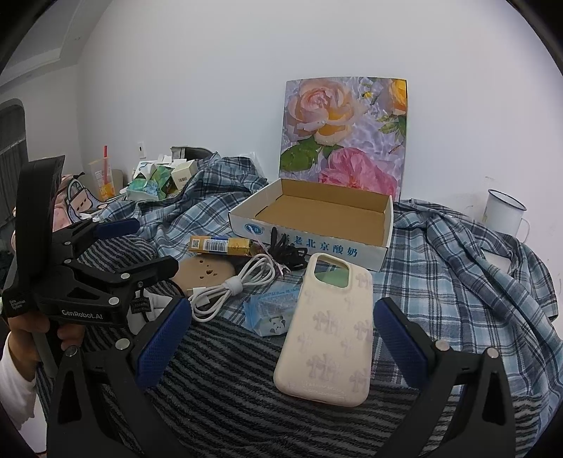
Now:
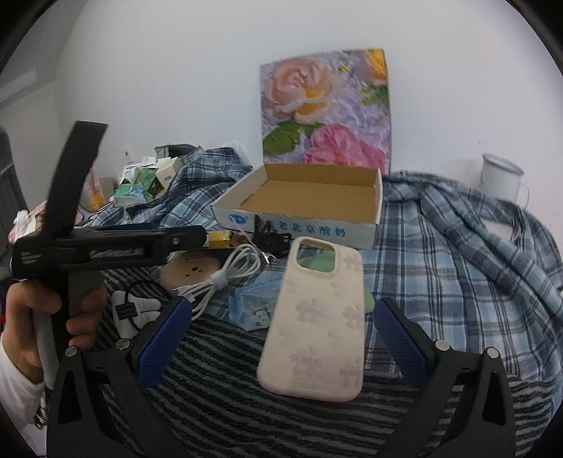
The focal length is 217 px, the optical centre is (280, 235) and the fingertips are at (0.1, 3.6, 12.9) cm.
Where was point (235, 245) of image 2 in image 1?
[252, 254]
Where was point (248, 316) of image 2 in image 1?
[264, 322]
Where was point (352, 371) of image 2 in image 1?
[360, 379]
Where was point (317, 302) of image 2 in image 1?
[332, 314]
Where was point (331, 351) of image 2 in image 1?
[343, 359]
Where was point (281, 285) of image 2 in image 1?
[299, 296]
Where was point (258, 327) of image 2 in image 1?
[272, 333]
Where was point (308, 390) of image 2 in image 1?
[321, 393]
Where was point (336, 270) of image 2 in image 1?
[349, 286]
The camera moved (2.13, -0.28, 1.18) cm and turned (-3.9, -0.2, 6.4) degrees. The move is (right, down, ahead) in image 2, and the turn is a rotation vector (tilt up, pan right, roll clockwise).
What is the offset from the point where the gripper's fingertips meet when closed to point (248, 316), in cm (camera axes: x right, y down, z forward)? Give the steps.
Match in image 1: (264, 322)
Lens distortion: small
Without the rotation = (264, 322) rotated by (3.9, 0.2, -6.4) degrees = (274, 306)
Parallax in x = 274 - 248 = 26 px
Pixels from centre = 274 - 280 = -6 px
Depth = (focal length * move right - pixels from centre * move ahead) / parallax = (217 * 2.13 - (-6) * 1.18) / 26 = (462.21 - (-7.08)) / 26 = 469.29 / 26 = 18.0 cm
Right of the camera ≈ -2.8 cm
Down from the camera ≈ 7.2 cm
Offset = (right, down, depth) - fingertips = (-2.8, 7.2, 18.0) - (0.1, 3.6, 12.9) = (-2.9, 3.6, 5.1) cm
Between the fingers? no
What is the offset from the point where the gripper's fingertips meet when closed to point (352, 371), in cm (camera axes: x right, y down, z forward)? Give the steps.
Match in image 1: (360, 379)
Lens distortion: too large to triangulate
Estimated depth ≈ 12.0 cm
Right of the camera ≈ 4.9 cm
Down from the camera ≈ 9.3 cm
Offset = (right, down, depth) - fingertips = (4.9, 9.3, 12.0) - (0.1, 3.6, 12.9) = (4.8, 5.7, -0.9) cm
Between the fingers? no
